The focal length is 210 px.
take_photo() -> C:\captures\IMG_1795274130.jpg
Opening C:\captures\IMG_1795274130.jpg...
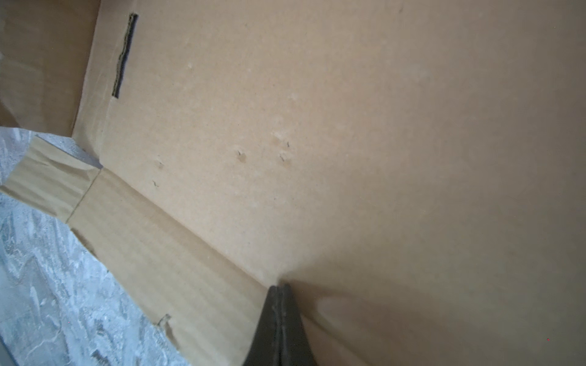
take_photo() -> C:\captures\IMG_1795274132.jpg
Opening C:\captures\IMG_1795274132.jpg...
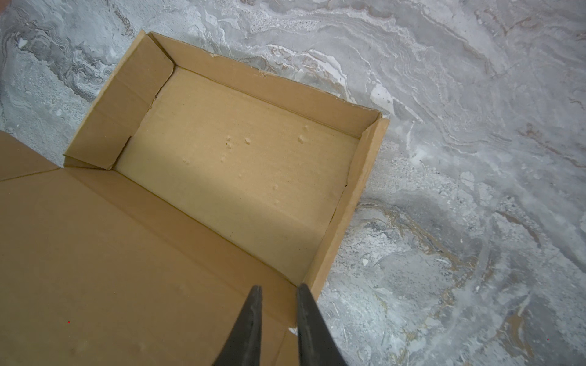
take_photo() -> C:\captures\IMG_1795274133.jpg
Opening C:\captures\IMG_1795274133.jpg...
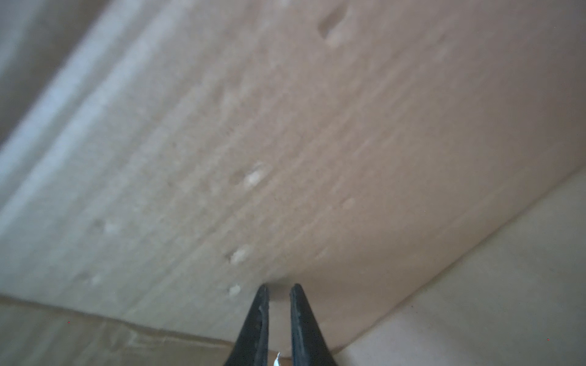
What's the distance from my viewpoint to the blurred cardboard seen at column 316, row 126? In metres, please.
~0.059m
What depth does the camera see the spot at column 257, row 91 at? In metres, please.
~0.051m
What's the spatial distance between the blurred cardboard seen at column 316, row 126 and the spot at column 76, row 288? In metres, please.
~0.090m
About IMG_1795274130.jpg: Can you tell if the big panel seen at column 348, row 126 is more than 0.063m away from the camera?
yes
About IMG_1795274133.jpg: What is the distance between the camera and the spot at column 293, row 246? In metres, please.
~0.085m
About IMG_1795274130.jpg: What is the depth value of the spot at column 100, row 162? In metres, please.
~0.163m
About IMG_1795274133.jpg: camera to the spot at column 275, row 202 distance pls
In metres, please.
~0.070m
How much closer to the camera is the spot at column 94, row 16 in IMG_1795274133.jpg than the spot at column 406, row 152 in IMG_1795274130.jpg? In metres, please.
0.037m
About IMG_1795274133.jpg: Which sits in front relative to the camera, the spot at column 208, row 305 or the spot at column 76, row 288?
the spot at column 76, row 288
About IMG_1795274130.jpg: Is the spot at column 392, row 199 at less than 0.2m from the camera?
yes
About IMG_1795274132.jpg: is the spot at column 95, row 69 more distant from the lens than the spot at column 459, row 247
yes
